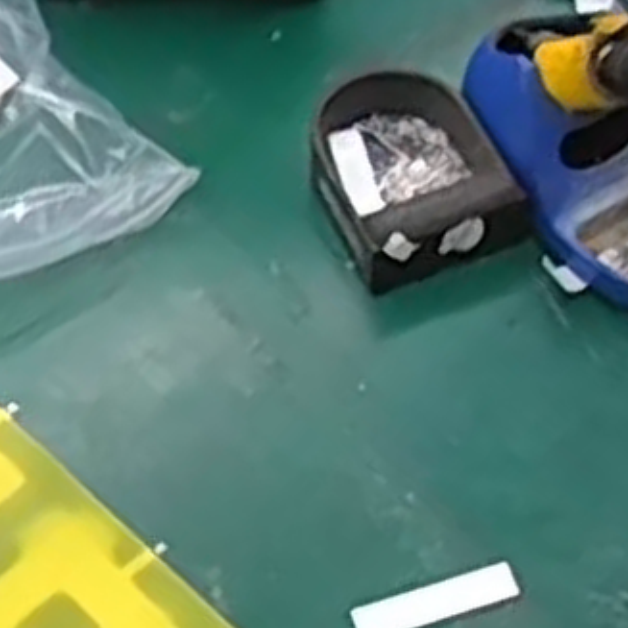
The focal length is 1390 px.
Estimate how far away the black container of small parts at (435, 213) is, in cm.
62.3
